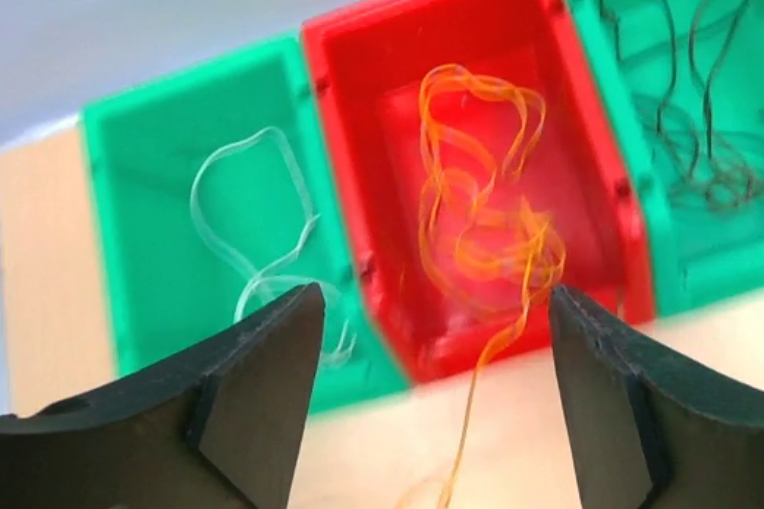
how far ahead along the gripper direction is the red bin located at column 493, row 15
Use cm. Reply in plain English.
Only counting the approach direction, the red bin located at column 493, row 15 is forward of the fingertip plane by 18.2 cm.
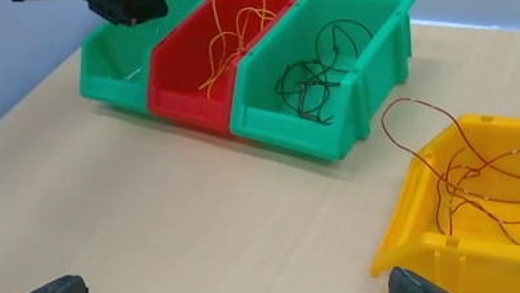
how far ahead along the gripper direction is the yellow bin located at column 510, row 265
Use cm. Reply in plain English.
Only counting the approach direction, the yellow bin located at column 510, row 265 is forward of the fingertip plane by 9.1 cm.
